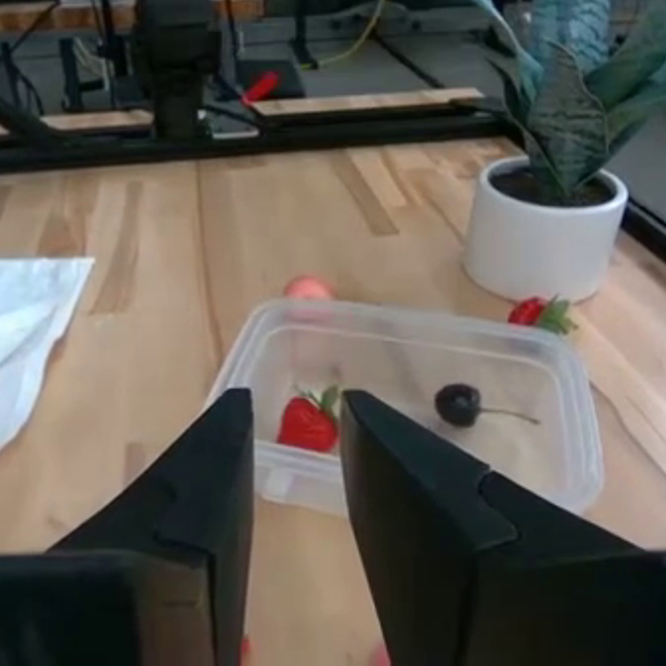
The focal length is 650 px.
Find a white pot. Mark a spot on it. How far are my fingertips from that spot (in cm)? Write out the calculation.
Where the fingertips would meet: at (313, 418), depth ≈ 10.9 cm
White pot: at (538, 248), depth ≈ 43.5 cm
Forward = object depth - fingertip depth = 43.5 - 10.9 = 32.6 cm
Right of the fingertips ≈ 18.4 cm
Down from the fingertips ≈ -5.9 cm
Distance = sqrt(forward^2 + right^2 + down^2) = sqrt(32.6^2 + 18.4^2 + (-5.9)^2) = 37.9 cm
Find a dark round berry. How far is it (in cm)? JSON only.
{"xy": [458, 399], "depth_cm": 34.8}
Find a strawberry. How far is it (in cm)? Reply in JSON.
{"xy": [308, 419], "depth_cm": 32.9}
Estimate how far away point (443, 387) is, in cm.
36.5
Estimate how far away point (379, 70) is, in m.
3.91
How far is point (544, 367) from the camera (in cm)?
33.3
